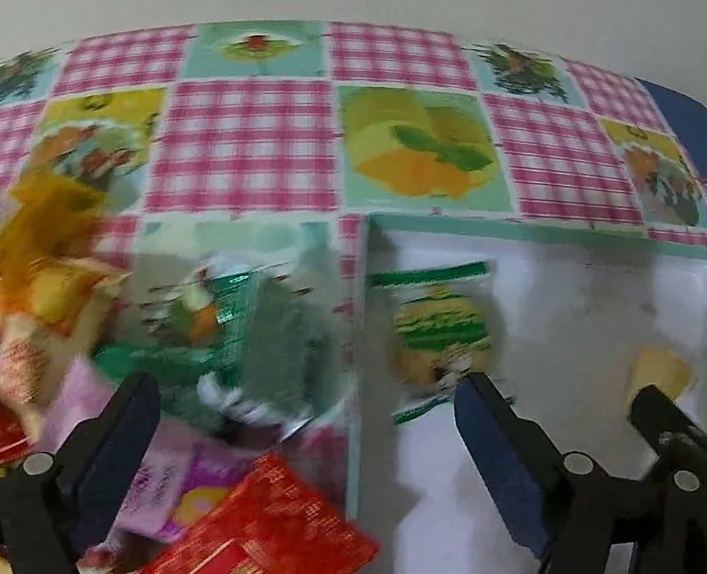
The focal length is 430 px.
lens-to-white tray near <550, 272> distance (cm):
25
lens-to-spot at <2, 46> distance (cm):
28
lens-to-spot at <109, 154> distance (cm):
26
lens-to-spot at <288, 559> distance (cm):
14
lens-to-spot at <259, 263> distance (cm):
24
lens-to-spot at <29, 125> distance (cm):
26
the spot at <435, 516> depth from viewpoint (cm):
18
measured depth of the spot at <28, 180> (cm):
19
